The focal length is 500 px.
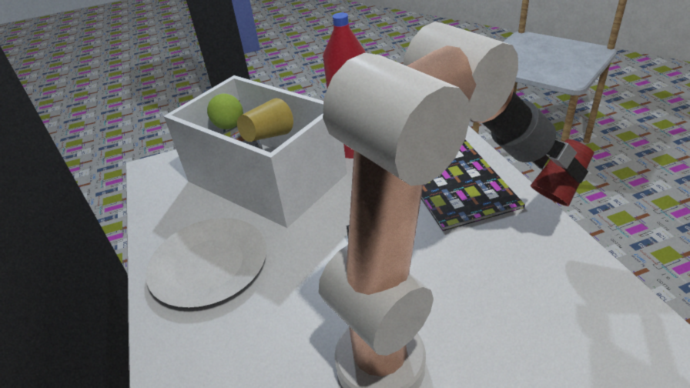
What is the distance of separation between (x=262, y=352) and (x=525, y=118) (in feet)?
1.70

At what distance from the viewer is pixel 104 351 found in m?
1.04

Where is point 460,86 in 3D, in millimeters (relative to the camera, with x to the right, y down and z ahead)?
(126, -116, 536)

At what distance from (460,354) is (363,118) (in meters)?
0.44

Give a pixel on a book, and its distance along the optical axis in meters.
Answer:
(468, 192), 0.985 meters

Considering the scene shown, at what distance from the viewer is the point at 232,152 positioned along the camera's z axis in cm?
92.9

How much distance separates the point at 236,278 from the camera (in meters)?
0.87

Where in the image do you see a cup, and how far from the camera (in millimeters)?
[561, 177], 791 millimeters

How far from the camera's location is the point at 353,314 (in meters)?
0.58

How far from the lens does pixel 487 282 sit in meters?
0.82

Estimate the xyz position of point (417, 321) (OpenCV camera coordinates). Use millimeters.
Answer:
(88, 156, 608)

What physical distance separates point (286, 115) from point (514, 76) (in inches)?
19.20

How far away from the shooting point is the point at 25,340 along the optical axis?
733mm

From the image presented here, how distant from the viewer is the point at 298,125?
1.08 metres

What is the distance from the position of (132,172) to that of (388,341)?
834mm

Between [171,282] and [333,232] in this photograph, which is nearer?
[171,282]

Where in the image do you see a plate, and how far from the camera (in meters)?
[205,262], 0.910 meters

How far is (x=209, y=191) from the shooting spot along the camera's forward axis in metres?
1.08

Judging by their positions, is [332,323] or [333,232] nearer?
[332,323]
